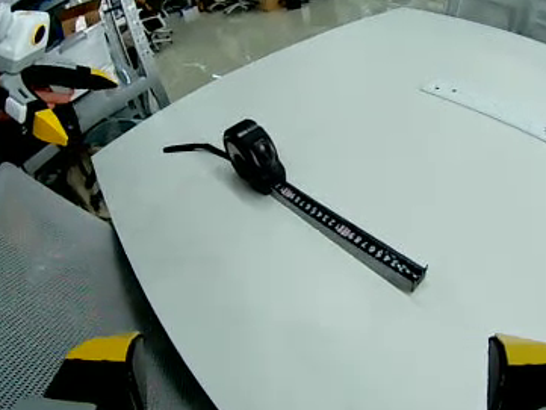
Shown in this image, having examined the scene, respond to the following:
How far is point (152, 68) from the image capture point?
3.501 ft

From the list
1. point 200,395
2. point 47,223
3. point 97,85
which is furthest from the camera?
point 97,85

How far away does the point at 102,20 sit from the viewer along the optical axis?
3.444ft

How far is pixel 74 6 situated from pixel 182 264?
1.29 m

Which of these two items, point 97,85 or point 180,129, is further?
point 180,129

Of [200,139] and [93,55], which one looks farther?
[93,55]

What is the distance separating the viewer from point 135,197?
500 mm

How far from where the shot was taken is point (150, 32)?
400.2cm

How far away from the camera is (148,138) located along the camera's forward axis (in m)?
0.63

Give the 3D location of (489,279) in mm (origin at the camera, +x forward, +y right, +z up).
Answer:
(272, 221, -80)

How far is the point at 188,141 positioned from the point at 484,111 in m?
0.54

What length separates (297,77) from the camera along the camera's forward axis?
2.198 feet

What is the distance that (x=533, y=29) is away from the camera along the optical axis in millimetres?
712

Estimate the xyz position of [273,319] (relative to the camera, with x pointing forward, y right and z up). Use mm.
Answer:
(308, -2, -115)

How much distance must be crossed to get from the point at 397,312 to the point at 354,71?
532 mm

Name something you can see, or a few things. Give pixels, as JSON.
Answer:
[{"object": "mesh chair", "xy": [40, 274]}]

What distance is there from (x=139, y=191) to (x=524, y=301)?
558 mm

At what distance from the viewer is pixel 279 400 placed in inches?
9.86
